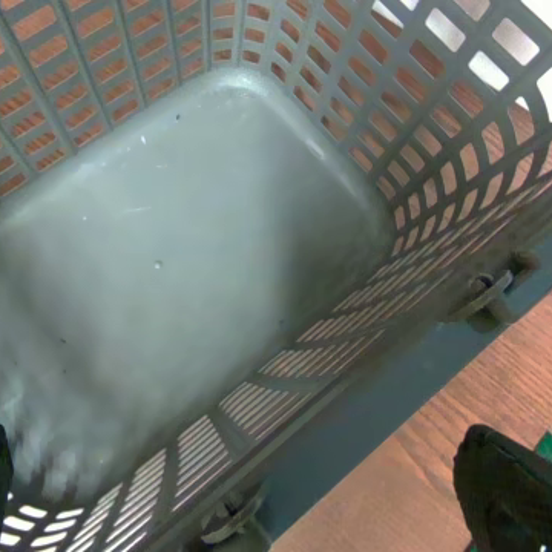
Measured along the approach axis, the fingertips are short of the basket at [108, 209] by 31.4 centimeters.
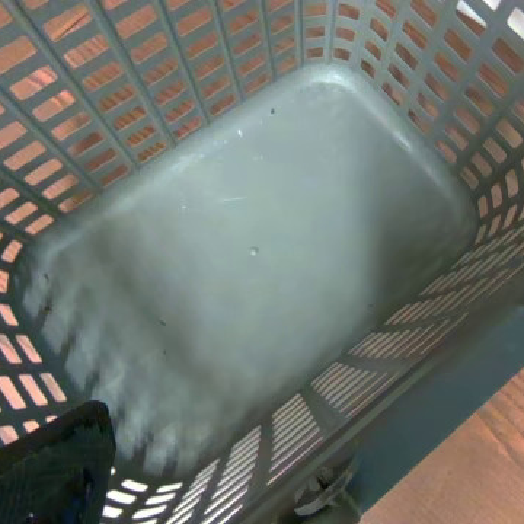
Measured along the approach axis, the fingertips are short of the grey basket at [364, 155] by 35.3 centimeters.
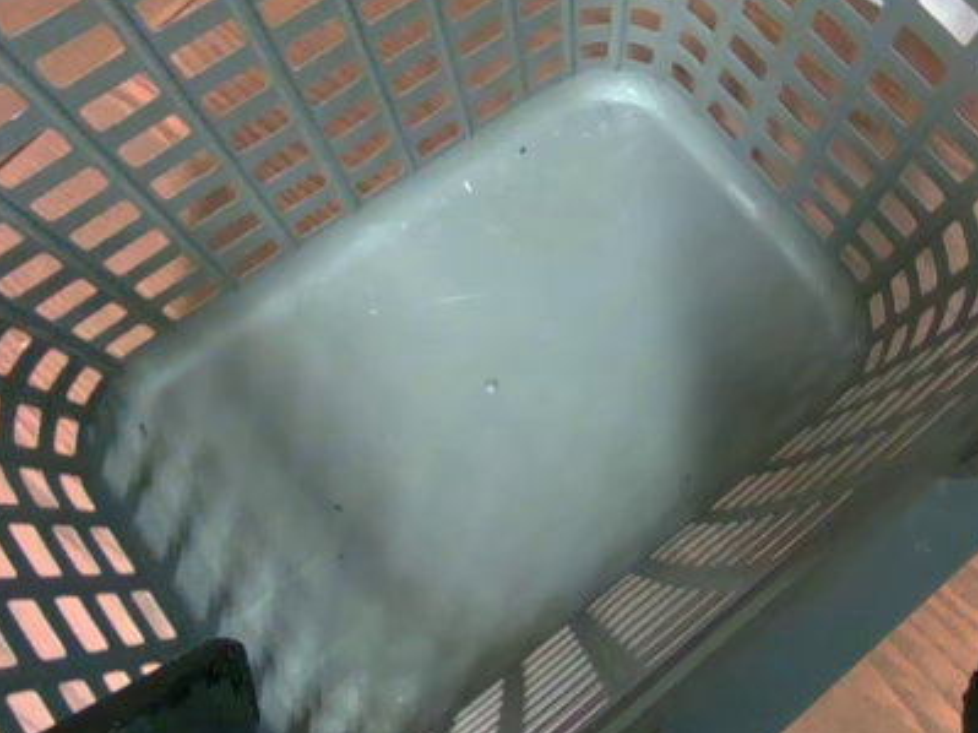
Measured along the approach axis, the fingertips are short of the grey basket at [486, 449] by 27.7 centimeters.
